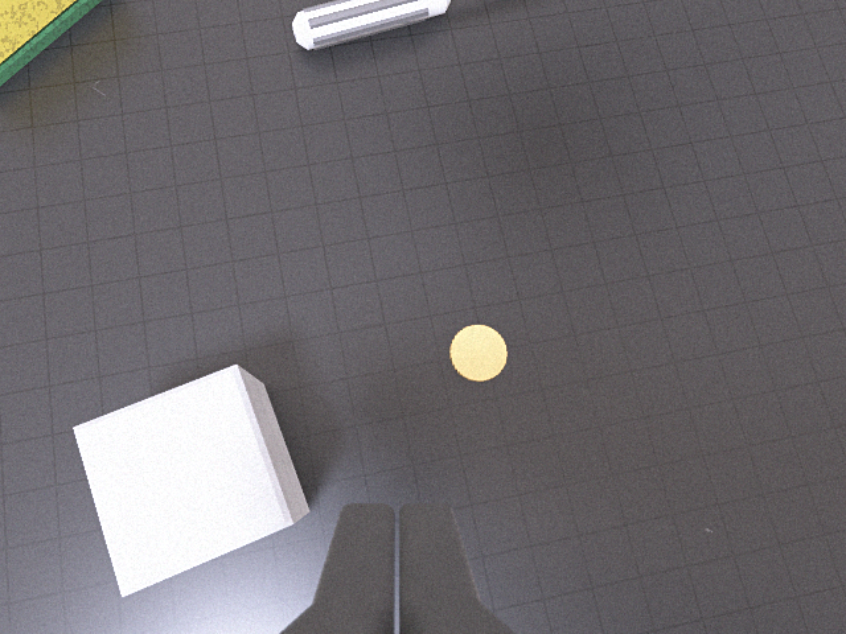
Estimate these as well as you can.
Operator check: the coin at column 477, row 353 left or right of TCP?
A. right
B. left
A

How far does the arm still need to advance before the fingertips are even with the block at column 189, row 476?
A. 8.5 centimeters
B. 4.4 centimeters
B

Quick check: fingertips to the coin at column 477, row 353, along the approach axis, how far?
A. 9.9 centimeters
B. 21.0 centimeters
A

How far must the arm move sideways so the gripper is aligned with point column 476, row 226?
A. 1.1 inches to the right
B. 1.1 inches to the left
A

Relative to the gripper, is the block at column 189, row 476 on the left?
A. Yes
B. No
A

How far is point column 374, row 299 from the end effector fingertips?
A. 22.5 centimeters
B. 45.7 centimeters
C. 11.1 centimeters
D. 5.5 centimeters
C

